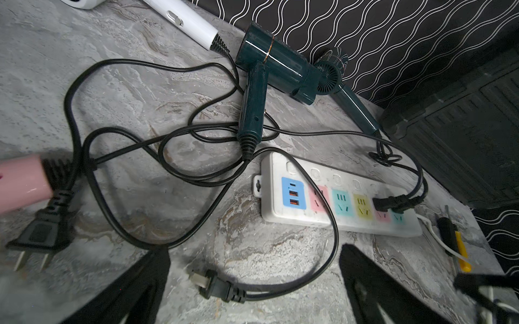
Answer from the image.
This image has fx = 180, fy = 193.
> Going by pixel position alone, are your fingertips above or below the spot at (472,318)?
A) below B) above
B
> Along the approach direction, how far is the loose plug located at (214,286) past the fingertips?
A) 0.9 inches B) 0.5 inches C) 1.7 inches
A
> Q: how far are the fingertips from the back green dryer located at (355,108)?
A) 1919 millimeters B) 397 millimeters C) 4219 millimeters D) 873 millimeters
B
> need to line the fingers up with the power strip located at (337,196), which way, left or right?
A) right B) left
A
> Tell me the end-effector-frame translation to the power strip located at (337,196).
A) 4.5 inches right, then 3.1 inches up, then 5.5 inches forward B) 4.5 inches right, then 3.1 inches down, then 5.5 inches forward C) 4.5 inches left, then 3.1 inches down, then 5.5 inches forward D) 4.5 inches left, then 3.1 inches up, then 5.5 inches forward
B
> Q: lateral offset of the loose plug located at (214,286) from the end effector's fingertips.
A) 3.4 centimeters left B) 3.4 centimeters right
A
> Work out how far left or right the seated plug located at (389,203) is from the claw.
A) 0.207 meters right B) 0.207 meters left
A
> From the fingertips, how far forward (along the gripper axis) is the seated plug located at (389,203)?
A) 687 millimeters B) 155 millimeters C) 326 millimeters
B
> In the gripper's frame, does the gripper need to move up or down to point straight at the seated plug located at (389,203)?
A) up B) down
B
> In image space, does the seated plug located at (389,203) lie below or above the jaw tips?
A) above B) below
A
